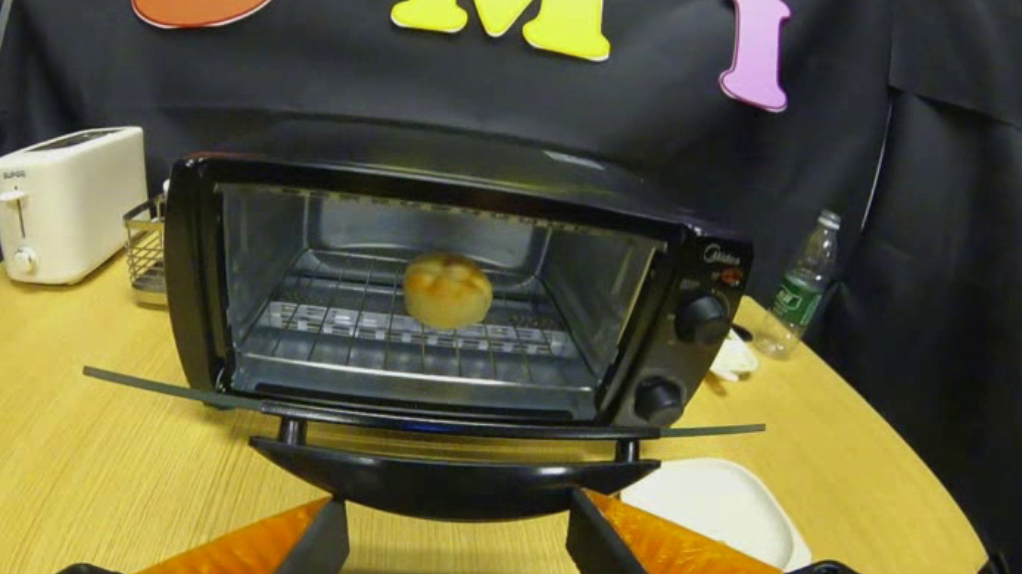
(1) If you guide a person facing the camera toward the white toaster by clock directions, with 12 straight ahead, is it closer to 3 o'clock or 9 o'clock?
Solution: 3 o'clock.
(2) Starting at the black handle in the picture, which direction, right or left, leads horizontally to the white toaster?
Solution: Left.
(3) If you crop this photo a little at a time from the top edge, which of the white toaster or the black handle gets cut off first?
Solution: The white toaster.
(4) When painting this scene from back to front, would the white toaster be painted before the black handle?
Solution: Yes.
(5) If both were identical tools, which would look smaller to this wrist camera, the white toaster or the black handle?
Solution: The white toaster.
